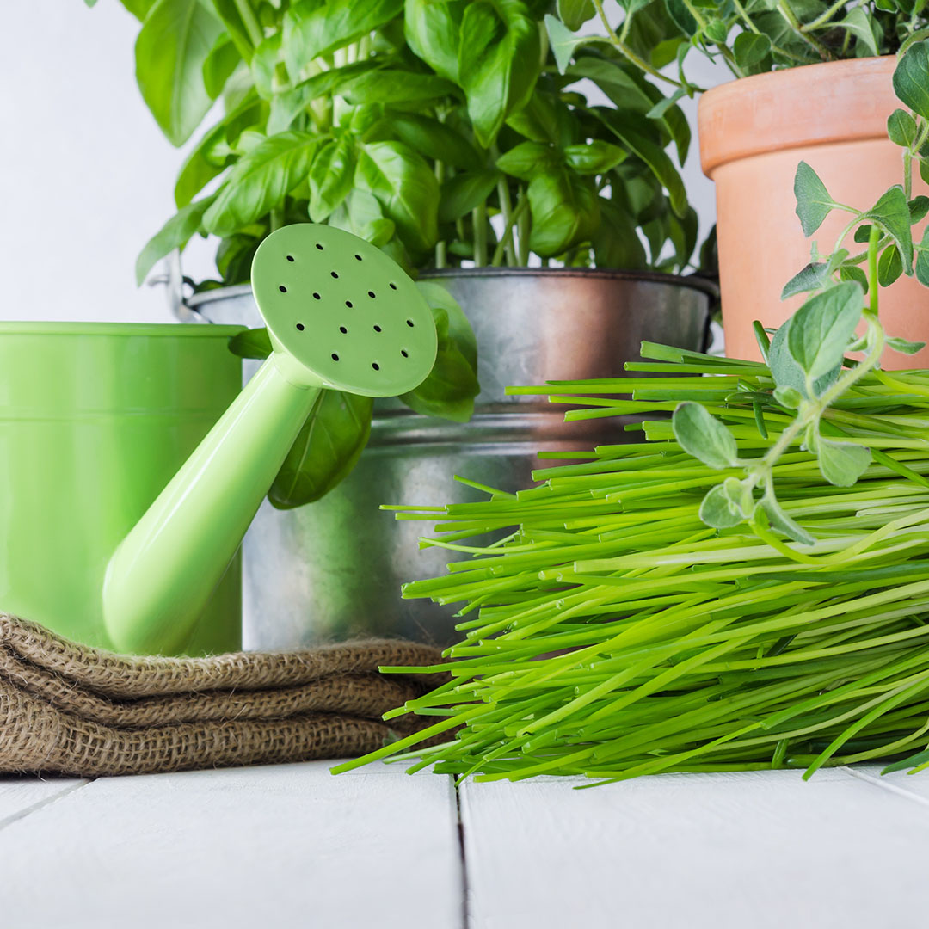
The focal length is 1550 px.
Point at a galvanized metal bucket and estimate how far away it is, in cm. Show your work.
Pixel: (424, 454)
Endpoints: (245, 629), (673, 276)
Size in pixels = √((673 - 245)² + (629 - 276)²) = 555 px
Physical size ≈ 21.2 cm
Distance from the camera = focal length · physical size / size in pixels = 1550 · 21.2 / 555 = 59.2 cm
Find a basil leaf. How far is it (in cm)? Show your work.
Pixel: (323, 449)
Endpoints: (281, 508), (359, 396)
Size in pixels = √((359 - 281)² + (508 - 396)²) = 136 px
Physical size ≈ 4.7 cm
Distance from the camera = focal length · physical size / size in pixels = 1550 · 4.7 / 136 = 53.6 cm
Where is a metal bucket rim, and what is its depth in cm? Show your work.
Pixel: (503, 271)
Endpoints: (184, 301), (711, 282)
Size in pixels = √((711 - 184)² + (301 - 282)²) = 527 px
Physical size ≈ 20.1 cm
Distance from the camera = focal length · physical size / size in pixels = 1550 · 20.1 / 527 = 59.1 cm
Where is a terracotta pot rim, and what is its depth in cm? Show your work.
Pixel: (796, 108)
Endpoints: (698, 131), (892, 86)
Size in pixels = √((892 - 698)² + (131 - 86)²) = 199 px
Physical size ≈ 6.4 cm
Distance from the camera = focal length · physical size / size in pixels = 1550 · 6.4 / 199 = 49.8 cm
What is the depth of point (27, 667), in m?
0.456
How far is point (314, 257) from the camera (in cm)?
46.3
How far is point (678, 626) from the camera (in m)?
0.416
